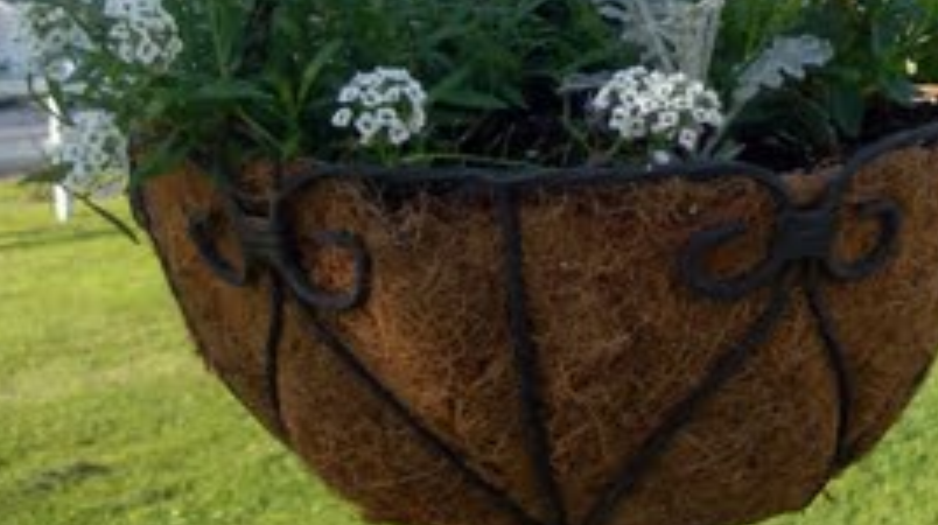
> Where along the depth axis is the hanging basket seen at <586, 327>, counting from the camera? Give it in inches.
It's about 38.6 in away.
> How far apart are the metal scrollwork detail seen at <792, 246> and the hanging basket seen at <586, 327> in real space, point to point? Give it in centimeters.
Just about 8.9 cm.
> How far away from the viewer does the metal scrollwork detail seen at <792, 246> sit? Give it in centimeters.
Somewhere near 98.1 cm.
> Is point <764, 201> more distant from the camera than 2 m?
nope
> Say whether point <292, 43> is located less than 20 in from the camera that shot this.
nope
